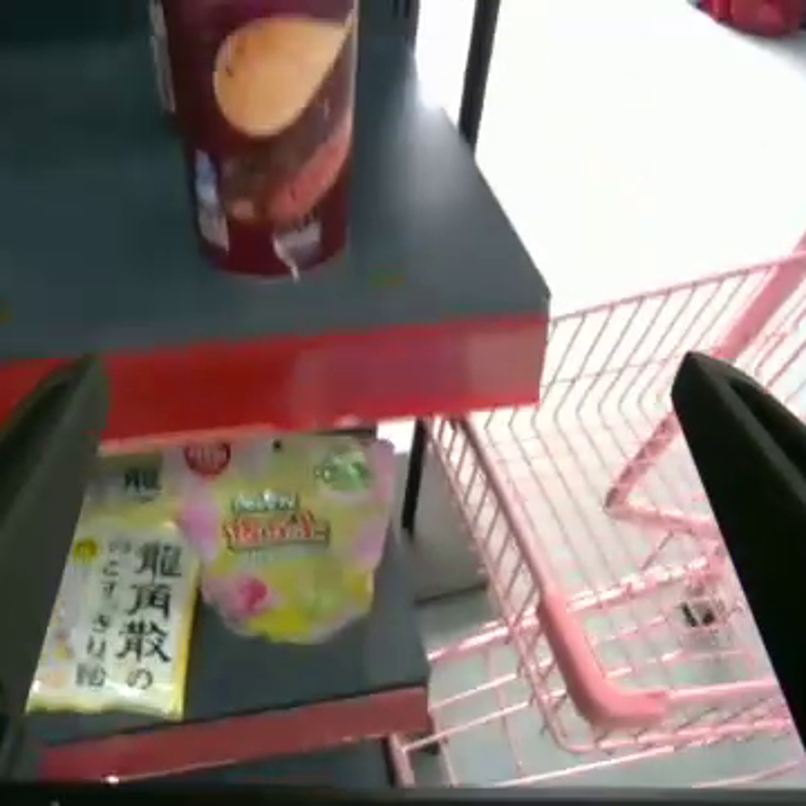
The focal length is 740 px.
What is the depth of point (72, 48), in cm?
46.5
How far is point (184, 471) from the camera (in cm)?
54.7
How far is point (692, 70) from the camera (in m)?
2.335
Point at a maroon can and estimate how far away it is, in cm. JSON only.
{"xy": [260, 52], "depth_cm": 24.0}
